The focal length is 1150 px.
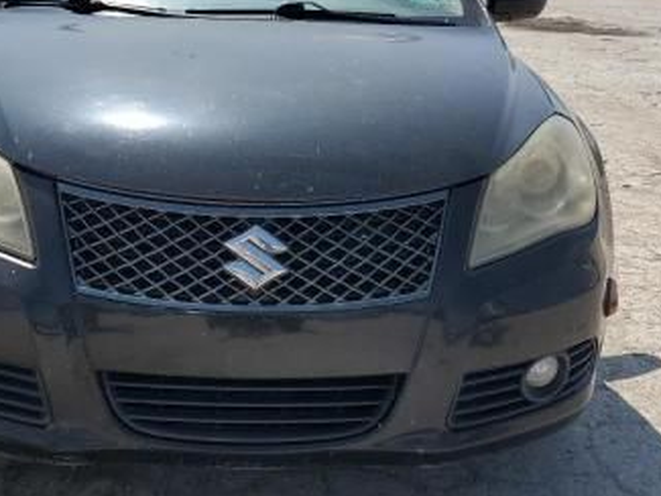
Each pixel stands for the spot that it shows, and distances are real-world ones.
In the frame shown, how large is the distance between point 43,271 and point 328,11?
1.57m

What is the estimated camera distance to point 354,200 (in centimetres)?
243

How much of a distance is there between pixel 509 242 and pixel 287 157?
525 millimetres

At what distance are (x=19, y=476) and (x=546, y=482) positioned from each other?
1.38m

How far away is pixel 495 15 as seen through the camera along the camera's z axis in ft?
14.3

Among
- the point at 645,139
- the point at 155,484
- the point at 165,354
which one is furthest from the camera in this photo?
the point at 645,139

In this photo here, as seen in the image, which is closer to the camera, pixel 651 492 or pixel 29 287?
pixel 29 287

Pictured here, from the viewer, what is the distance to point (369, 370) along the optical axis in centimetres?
241

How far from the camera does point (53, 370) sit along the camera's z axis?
7.78ft

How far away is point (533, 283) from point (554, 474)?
2.69ft

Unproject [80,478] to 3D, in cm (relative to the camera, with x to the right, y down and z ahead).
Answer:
(-65, 60, 295)

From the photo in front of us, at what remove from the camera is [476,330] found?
247 cm

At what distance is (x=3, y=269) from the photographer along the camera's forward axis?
7.77ft

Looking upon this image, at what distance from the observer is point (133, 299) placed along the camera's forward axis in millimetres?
2328

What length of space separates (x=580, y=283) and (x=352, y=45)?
0.97 metres

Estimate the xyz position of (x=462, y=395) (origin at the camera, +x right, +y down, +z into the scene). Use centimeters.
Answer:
(28, 32, 252)

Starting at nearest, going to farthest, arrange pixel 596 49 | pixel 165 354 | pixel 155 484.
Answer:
pixel 165 354 < pixel 155 484 < pixel 596 49

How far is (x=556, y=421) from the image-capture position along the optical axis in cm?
273

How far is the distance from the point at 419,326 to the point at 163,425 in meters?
0.58

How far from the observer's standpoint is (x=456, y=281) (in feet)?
8.03

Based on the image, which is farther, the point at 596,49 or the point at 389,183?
the point at 596,49

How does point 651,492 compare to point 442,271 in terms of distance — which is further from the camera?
point 651,492

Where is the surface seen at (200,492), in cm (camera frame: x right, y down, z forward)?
(-33, 62, 293)
